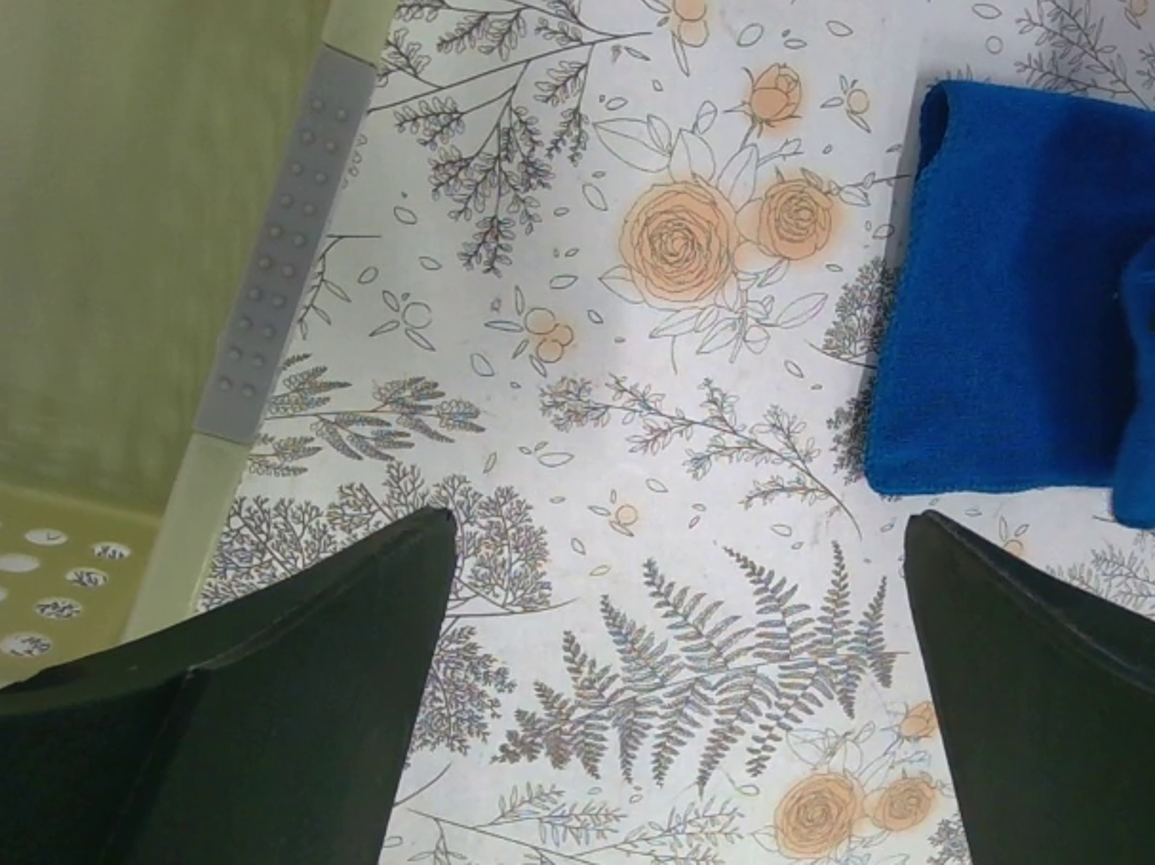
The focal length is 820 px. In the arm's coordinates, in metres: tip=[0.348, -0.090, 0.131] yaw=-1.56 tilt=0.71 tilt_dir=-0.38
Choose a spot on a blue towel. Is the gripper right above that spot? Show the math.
Blue towel: at (1095, 204)
Going straight down, the gripper lands at: (566, 395)
Error right in the image ≈ 0.192 m
Error up in the image ≈ 0.061 m
Image right, in the arm's axes = (cos(yaw), sin(yaw)) = (cos(-1.56), sin(-1.56)) = (0.011, -1.000)
Image up, in the arm's axes = (-sin(yaw), cos(yaw)) = (1.000, 0.011)
Move = error right × image right + error up × image up = 0.192 × (0.011, -1.000) + 0.061 × (1.000, 0.011) = (0.063, -0.191) m
Target = tip + move = (0.348, -0.090) + (0.063, -0.191) = (0.411, -0.281) m
Distance to move = √(0.063² + (-0.191)²) = 0.201 m
Lined up (within 0.02 m)? 0.201 ≥ 0.02, so no
